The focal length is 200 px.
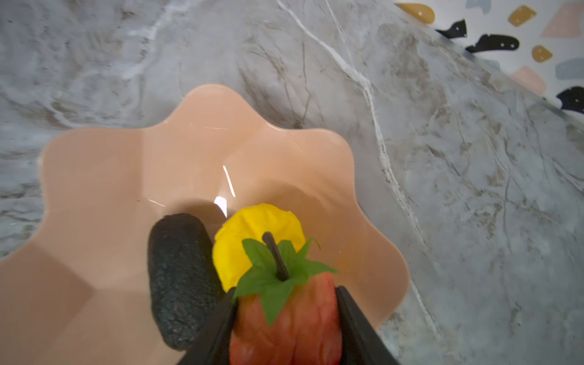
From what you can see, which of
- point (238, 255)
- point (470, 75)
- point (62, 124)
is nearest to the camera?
point (238, 255)

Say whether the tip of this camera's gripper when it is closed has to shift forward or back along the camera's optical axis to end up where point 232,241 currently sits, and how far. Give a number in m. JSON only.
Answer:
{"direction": "forward", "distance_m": 0.031}

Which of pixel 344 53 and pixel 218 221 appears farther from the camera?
pixel 344 53

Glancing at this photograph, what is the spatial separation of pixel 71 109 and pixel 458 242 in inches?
16.12

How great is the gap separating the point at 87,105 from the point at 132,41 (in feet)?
0.24

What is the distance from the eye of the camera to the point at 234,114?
0.14 metres

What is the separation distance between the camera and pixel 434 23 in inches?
10.92

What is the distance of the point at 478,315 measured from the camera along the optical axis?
0.705 ft

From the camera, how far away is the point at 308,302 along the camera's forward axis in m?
0.07

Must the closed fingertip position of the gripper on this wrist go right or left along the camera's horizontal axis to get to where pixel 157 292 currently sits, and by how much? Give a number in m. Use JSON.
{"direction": "left", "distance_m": 0.082}

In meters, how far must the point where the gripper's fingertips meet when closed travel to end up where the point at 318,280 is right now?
0.02

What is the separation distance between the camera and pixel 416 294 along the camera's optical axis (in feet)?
0.68

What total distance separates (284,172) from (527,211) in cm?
30.9

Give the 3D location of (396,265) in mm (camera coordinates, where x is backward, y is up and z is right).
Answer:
(-141, -56, 75)

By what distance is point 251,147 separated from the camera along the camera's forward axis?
6.19 inches

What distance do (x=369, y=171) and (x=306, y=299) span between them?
0.18m

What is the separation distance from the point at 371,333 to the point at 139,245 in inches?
6.69

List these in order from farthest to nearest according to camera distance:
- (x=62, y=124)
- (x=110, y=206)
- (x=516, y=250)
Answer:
(x=516, y=250), (x=62, y=124), (x=110, y=206)

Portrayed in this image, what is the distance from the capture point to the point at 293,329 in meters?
0.07

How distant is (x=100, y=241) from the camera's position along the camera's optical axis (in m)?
0.14

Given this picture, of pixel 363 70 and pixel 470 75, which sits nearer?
pixel 363 70

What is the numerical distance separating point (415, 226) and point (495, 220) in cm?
10.5

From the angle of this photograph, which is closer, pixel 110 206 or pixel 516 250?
pixel 110 206

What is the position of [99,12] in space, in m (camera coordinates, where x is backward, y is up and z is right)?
(-0.205, 0.157, -0.190)

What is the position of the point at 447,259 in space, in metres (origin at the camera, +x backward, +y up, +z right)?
(-0.221, -0.081, 0.173)

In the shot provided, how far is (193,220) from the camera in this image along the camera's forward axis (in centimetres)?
15.8

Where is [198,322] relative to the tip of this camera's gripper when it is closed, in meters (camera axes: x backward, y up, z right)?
(-0.034, -0.034, -0.055)
